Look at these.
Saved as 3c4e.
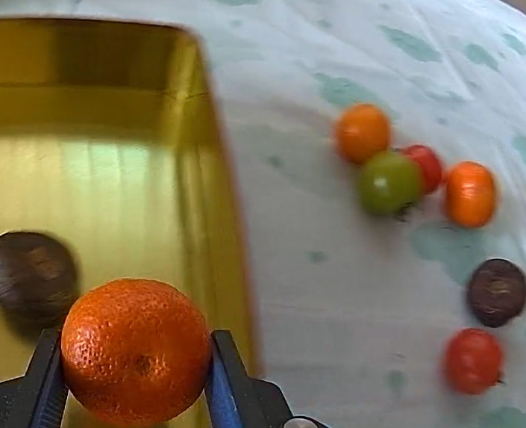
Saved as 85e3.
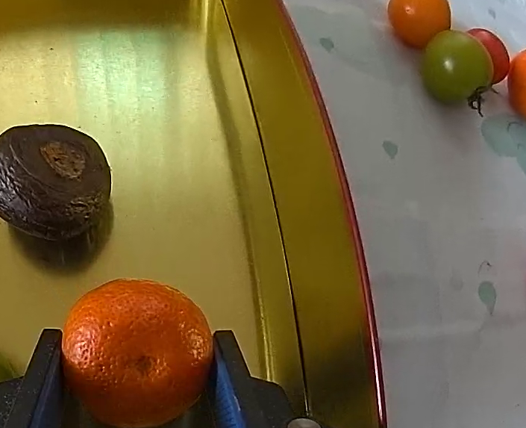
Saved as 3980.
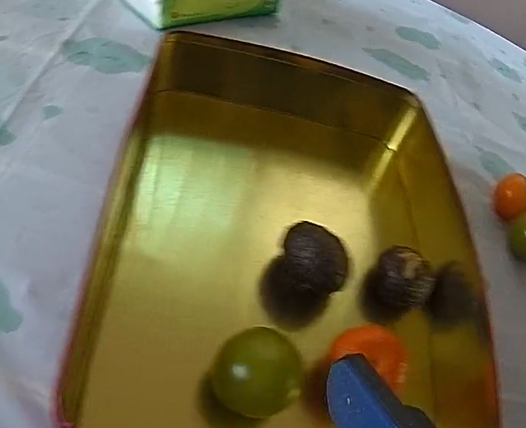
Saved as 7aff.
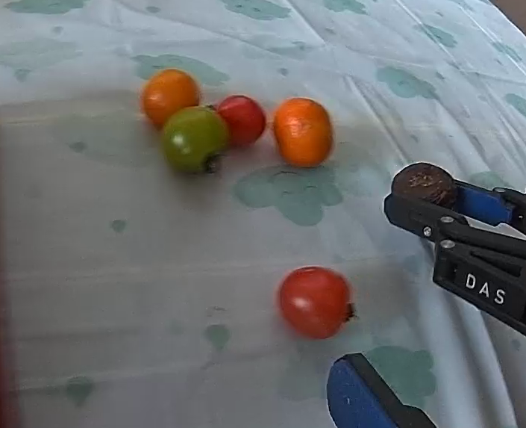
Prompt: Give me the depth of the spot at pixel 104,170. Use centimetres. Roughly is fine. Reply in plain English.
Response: 24 cm or so.

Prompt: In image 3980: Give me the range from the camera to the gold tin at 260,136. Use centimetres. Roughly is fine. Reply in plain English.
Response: Somewhere near 29 cm.

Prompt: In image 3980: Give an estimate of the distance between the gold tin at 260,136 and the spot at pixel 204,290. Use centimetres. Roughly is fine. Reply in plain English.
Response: Close to 12 cm.

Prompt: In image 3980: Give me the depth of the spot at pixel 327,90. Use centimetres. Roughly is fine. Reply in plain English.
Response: The depth is 30 cm.

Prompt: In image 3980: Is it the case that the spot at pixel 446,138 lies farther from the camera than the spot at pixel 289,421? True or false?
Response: true

